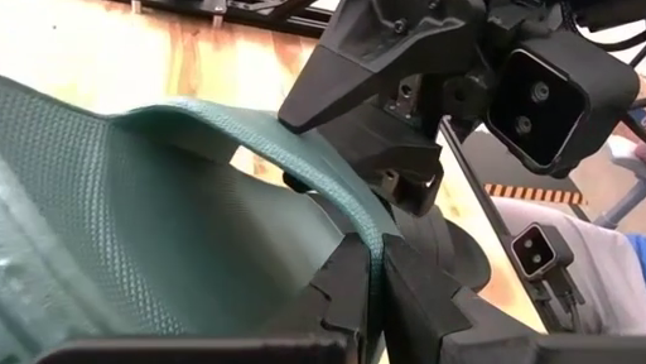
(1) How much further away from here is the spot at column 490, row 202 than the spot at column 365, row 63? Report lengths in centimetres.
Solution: Roughly 35.8 centimetres farther from the camera.
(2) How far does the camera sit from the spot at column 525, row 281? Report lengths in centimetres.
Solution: Looks like 42.7 centimetres.
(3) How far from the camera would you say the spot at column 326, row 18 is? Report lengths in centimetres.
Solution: 69.9 centimetres.
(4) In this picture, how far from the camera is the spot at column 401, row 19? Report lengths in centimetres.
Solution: The camera is 16.8 centimetres from the spot at column 401, row 19.
